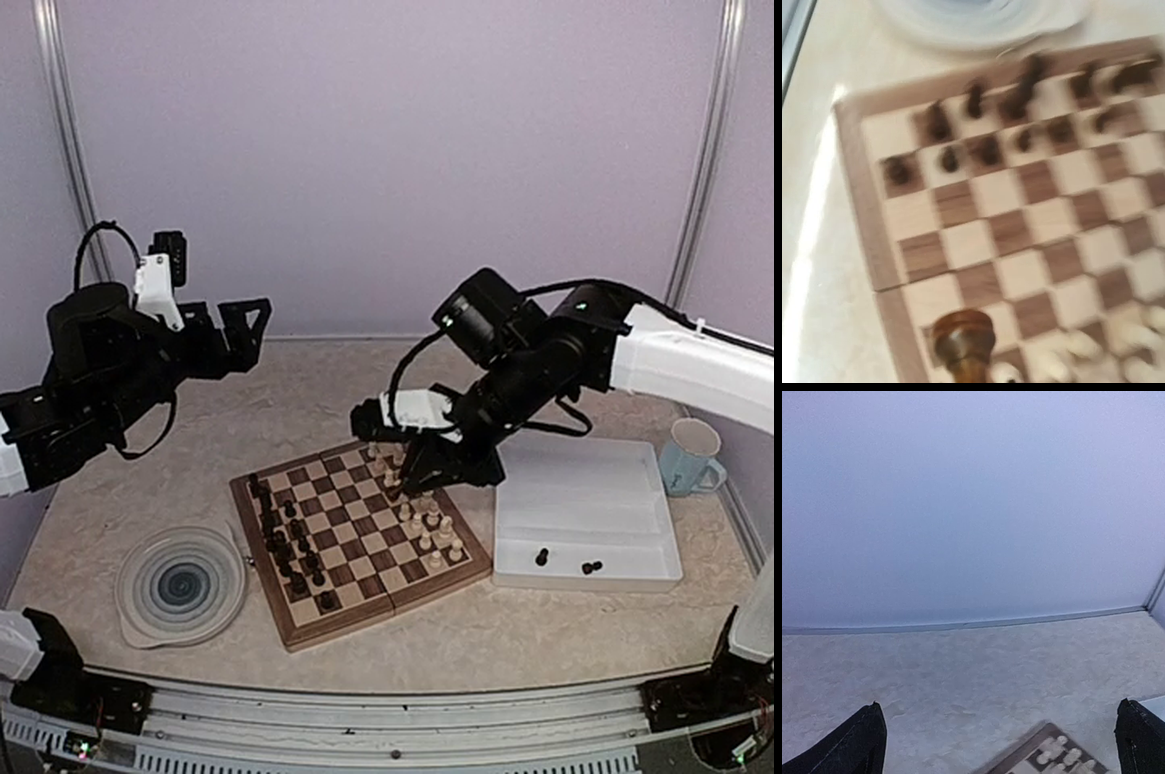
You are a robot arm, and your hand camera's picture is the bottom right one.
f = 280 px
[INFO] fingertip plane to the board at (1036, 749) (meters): 0.16
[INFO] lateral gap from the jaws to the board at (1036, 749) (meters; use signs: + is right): +0.06
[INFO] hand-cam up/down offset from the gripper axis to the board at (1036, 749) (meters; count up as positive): -0.30
